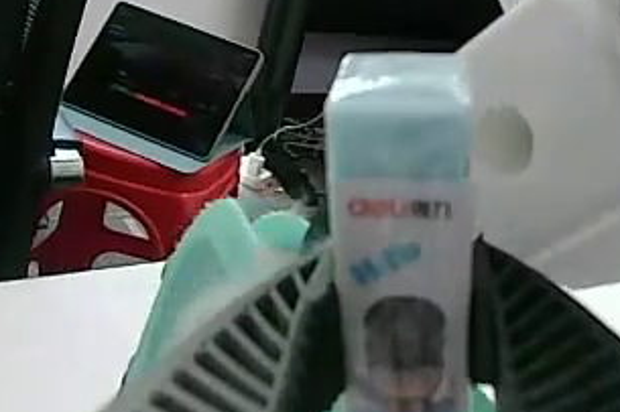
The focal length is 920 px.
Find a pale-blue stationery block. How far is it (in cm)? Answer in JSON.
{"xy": [403, 187], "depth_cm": 11.3}
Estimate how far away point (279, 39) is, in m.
2.156
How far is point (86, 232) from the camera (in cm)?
124.7
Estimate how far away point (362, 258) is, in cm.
11.6
